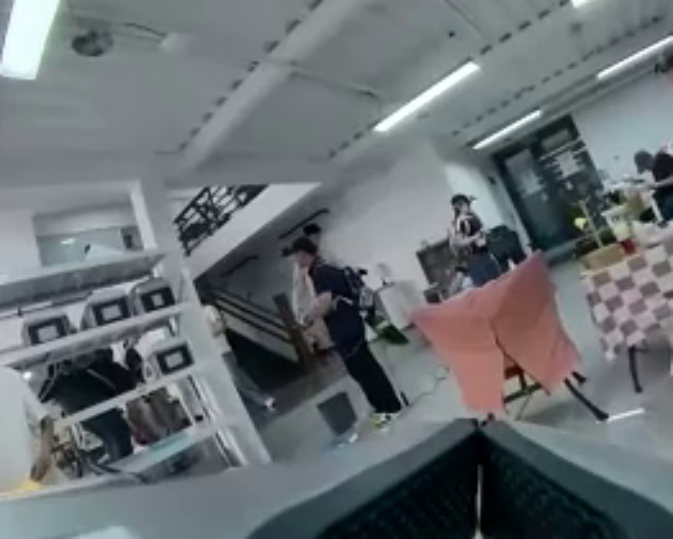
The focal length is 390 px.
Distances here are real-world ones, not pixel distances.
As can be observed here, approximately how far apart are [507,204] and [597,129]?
155.4cm

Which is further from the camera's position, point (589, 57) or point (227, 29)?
point (589, 57)

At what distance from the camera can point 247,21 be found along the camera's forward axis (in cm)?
240.1

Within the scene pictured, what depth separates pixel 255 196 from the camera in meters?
5.427

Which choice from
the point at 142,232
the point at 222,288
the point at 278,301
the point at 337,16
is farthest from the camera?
the point at 222,288

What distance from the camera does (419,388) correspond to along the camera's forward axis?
3.395 m

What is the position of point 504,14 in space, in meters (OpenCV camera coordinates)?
(1.409, -2.403, 2.924)

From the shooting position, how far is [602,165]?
3761mm

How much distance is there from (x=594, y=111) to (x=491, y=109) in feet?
4.348

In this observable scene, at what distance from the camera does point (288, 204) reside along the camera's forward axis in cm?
508.5

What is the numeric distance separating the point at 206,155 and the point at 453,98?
2.848m

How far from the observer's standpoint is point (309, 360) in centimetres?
545.7

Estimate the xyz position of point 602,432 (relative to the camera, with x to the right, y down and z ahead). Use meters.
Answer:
(1.102, 0.765, 1.380)

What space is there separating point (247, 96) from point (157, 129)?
89.4 centimetres

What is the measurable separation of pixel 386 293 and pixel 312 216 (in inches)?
62.28

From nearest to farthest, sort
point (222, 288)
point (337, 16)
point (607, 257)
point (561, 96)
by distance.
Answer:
point (607, 257) < point (337, 16) < point (561, 96) < point (222, 288)

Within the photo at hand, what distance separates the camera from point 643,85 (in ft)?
10.846

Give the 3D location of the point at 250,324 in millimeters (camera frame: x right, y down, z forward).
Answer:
(-1202, 762, 5687)

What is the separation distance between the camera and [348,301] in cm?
297.8

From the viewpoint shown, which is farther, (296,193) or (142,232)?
(296,193)

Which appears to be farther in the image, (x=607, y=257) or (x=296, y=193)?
(x=296, y=193)

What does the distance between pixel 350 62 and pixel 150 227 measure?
220.6 centimetres

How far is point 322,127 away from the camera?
4317mm
